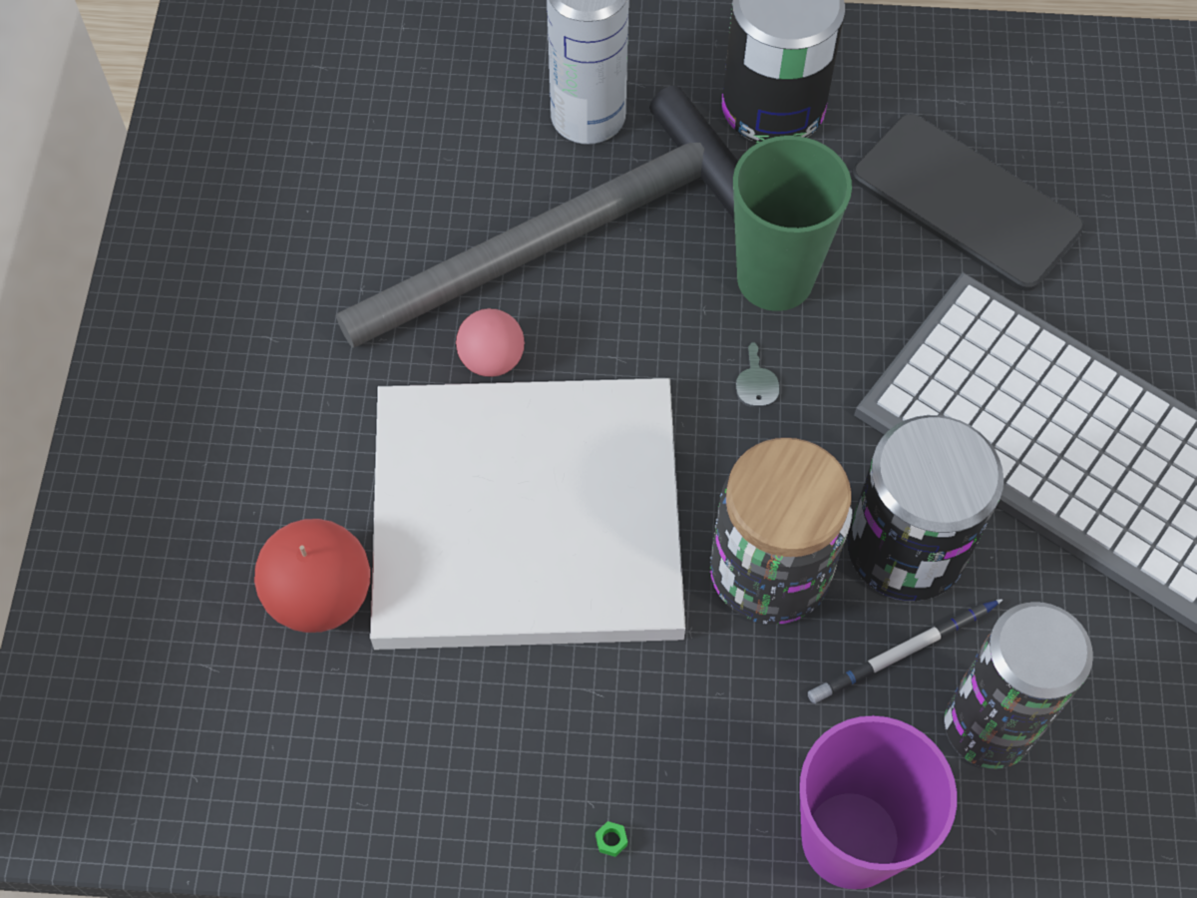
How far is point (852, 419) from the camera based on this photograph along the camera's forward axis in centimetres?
106.7

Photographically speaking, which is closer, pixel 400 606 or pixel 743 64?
pixel 400 606

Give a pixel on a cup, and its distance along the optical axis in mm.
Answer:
[791, 200], 1082 mm

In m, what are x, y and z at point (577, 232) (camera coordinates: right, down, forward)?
(-0.014, -0.146, 1.115)

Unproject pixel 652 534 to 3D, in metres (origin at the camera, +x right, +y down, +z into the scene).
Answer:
(0.033, 0.052, 1.007)

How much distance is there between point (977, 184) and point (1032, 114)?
3.29 inches

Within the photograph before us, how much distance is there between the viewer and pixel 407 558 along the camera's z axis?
999 mm

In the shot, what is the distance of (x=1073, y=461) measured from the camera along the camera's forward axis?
103.4cm

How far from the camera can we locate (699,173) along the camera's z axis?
3.735 feet

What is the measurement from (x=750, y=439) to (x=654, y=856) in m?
0.275

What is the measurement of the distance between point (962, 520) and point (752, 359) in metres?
0.221

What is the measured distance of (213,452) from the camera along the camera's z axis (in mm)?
1054

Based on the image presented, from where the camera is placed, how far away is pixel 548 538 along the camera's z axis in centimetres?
100.6

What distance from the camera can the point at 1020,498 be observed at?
102.6 cm

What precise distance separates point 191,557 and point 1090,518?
55.6 centimetres

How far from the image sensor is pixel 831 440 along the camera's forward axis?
1060 mm

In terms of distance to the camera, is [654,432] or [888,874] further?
[654,432]

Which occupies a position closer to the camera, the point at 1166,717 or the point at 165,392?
the point at 1166,717

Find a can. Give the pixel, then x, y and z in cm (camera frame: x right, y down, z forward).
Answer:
[780,66], at (12.0, -25.2, 108.8)
